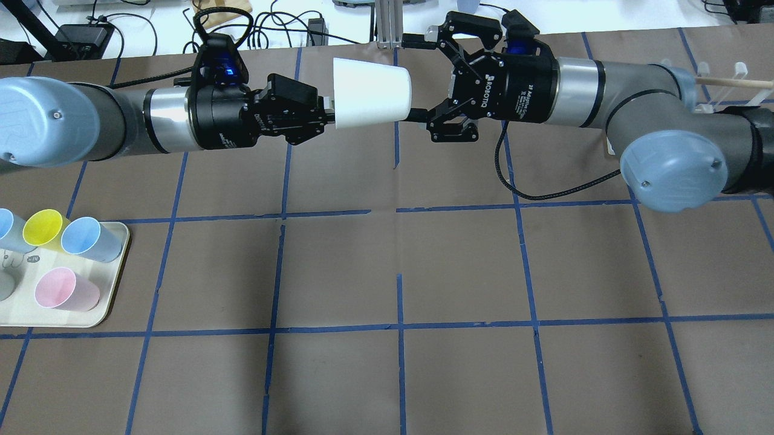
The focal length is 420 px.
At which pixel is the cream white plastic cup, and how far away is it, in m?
(8, 277), 0.855 m
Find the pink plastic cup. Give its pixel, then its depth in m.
(61, 288), 0.813 m
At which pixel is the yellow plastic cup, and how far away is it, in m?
(44, 228), 0.857 m
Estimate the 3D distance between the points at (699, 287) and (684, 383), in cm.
18.1
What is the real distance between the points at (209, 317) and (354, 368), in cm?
29.5
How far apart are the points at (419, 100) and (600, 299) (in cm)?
57.6
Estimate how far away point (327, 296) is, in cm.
81.8
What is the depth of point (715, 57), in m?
1.00
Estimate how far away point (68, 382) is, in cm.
77.9
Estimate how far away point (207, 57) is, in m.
0.50
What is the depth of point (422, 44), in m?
0.45
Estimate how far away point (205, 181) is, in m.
0.94
